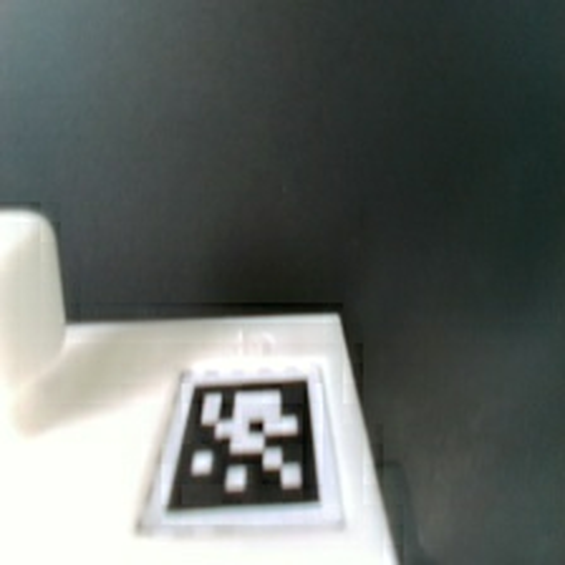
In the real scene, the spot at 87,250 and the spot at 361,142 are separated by 7.0 cm, point to point.
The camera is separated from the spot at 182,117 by 9.6 cm.
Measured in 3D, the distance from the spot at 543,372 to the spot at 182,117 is 9.8 cm.
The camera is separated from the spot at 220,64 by 9.4 cm.
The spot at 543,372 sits 10.2 cm from the camera.
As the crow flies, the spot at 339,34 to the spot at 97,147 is 6.0 cm.
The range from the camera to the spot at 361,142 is 9.6 cm.
